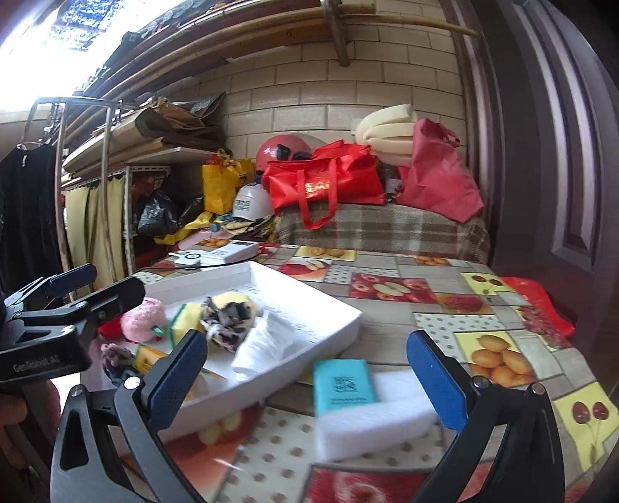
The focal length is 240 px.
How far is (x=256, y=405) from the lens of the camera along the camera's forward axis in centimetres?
18.3

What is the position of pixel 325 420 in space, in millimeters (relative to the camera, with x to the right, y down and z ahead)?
(12, 98, 124)

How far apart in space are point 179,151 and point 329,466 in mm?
1003

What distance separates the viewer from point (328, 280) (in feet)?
1.525

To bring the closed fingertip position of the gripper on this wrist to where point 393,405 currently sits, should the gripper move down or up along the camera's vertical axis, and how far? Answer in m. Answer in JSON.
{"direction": "down", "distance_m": 0.060}

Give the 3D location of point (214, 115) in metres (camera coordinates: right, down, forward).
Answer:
(-0.521, -0.822, 1.087)

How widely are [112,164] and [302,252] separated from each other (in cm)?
104.3

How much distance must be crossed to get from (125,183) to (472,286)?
135.6 centimetres

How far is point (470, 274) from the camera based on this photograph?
47.7cm

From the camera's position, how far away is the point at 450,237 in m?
0.640

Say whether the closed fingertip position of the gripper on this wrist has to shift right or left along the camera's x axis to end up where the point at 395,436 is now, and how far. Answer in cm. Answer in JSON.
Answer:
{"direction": "right", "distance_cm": 6.2}

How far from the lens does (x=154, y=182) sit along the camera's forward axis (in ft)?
3.377

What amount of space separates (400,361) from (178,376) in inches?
9.44

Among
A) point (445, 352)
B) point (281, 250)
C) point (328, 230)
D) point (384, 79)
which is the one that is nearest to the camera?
point (445, 352)

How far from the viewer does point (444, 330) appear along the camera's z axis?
290 mm

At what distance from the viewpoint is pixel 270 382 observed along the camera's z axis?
0.185 metres

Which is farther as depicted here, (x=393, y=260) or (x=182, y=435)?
(x=393, y=260)

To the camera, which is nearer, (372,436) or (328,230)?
(372,436)

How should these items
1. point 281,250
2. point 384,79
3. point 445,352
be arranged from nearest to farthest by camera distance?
point 445,352
point 281,250
point 384,79

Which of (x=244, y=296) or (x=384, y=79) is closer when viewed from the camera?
(x=244, y=296)

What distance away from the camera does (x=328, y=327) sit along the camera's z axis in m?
0.299

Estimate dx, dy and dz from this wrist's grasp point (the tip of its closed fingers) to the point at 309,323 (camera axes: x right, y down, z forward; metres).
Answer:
(0.003, 0.047, 0.186)

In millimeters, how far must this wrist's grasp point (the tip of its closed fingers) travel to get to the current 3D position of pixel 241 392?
93

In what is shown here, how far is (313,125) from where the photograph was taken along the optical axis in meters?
1.009

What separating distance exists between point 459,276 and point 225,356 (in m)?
0.507

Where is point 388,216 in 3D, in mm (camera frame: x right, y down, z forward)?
(260, -145, 717)

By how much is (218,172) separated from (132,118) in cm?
45.2
